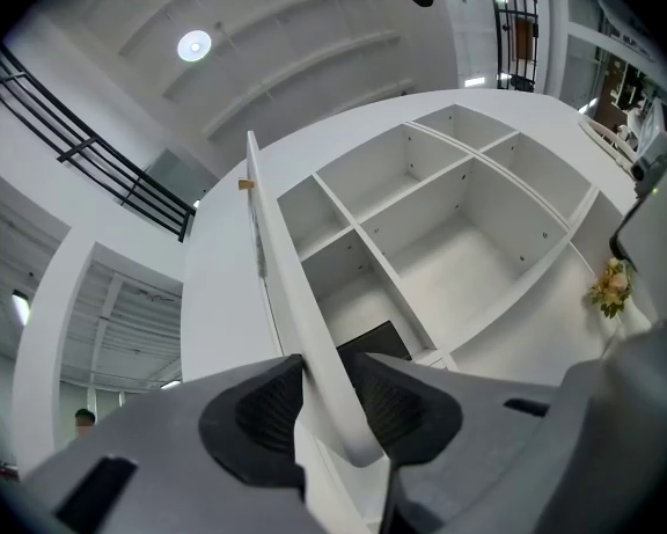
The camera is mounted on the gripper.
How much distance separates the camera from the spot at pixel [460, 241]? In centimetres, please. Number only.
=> 52.6
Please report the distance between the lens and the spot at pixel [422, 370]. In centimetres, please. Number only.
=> 7.5
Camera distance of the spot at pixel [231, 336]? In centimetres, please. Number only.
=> 73.4
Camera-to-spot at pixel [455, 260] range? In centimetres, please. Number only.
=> 51.2
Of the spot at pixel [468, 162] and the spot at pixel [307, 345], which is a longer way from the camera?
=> spot at pixel [468, 162]
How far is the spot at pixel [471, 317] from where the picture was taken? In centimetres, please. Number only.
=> 43.0
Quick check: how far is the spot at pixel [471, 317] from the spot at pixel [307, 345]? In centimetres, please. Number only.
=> 54.3
